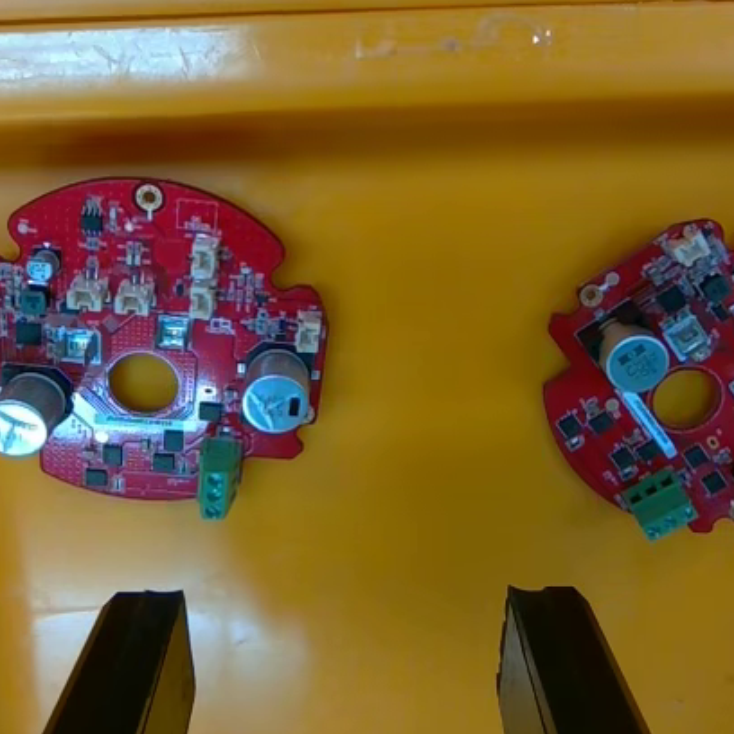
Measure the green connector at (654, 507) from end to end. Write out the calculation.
Actual span ≈ 1.5 cm
Edges: (637, 519), (682, 490)
Span in the image = √((682 - 637)² + (519 - 490)²) = 54 px
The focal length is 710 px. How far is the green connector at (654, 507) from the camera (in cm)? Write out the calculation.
Depth = focal length × actual span / span in the image = 710 × 1.5 / 54 = 19.7 cm
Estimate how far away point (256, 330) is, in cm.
18.2
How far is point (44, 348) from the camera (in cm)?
18.0
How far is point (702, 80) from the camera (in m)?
0.122
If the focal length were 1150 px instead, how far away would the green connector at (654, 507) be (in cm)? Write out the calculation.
Depth = focal length × actual span / span in the image = 1150 × 1.5 / 54 = 31.9 cm
